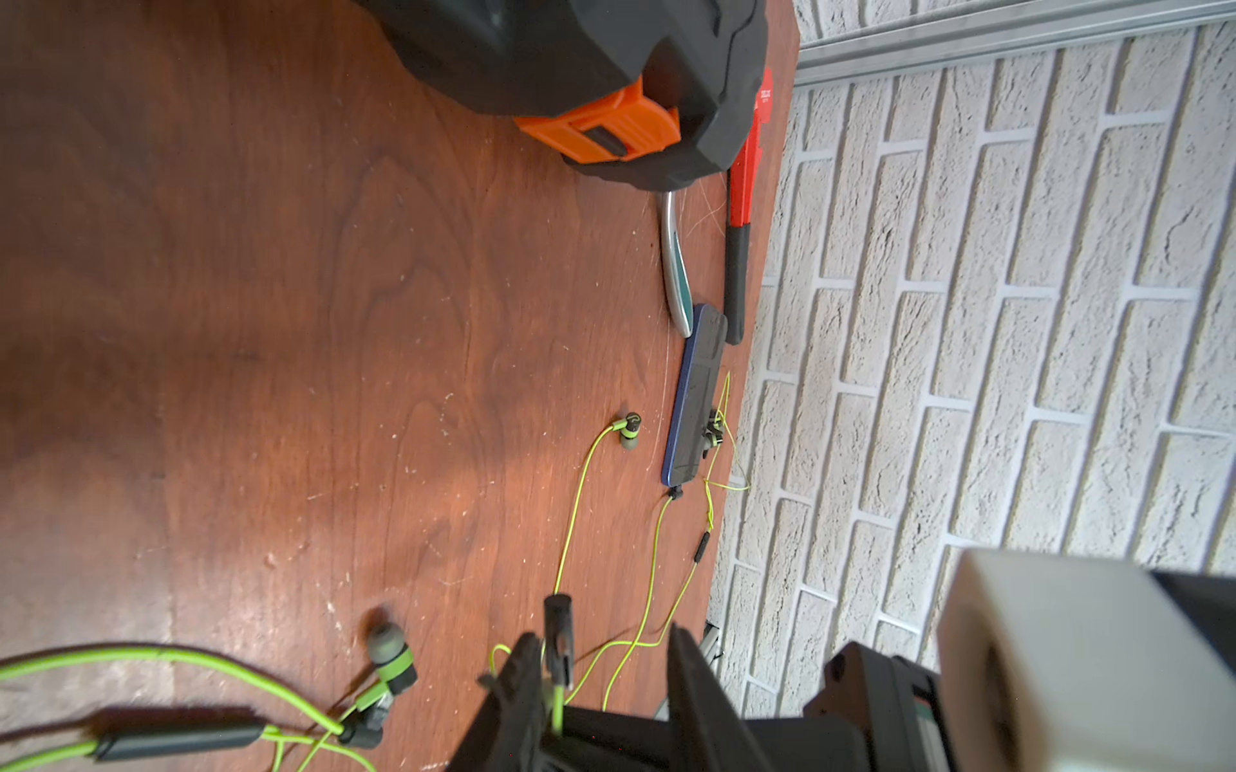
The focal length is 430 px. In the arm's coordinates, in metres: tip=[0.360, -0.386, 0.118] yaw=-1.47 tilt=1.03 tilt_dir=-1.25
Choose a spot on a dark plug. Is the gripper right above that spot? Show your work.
Dark plug: at (559, 625)
Spot straight below the gripper: (359, 515)
Offset right in the image ≈ 0.004 m
Offset up in the image ≈ -0.006 m
Image right, in the arm's axes = (cos(yaw), sin(yaw)) = (cos(-1.47), sin(-1.47)) = (0.101, -0.995)
Image up, in the arm's axes = (-sin(yaw), cos(yaw)) = (0.995, 0.101)
Move = offset right · image right + offset up · image up = 0.004 · (0.101, -0.995) + (-0.006) · (0.995, 0.101) = (-0.006, -0.005) m
Target = tip + move = (0.360, -0.386) + (-0.006, -0.005) = (0.354, -0.391) m
Length of the move = √((-0.006)² + (-0.005)²) = 0.008 m
Lined up (within 0.02 m)? 0.008 < 0.02, so yes
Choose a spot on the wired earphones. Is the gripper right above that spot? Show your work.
Wired earphones: at (391, 659)
Spot straight below the gripper: (359, 515)
Offset right in the image ≈ 0.001 m
Offset up in the image ≈ -0.053 m
Image right, in the arm's axes = (cos(yaw), sin(yaw)) = (cos(-1.47), sin(-1.47)) = (0.101, -0.995)
Image up, in the arm's axes = (-sin(yaw), cos(yaw)) = (0.995, 0.101)
Move = offset right · image right + offset up · image up = 0.001 · (0.101, -0.995) + (-0.053) · (0.995, 0.101) = (-0.053, -0.006) m
Target = tip + move = (0.360, -0.386) + (-0.053, -0.006) = (0.307, -0.392) m
Length of the move = √((-0.053)² + (-0.006)²) = 0.053 m
Lined up (within 0.02 m)? 0.053 ≥ 0.02, so no
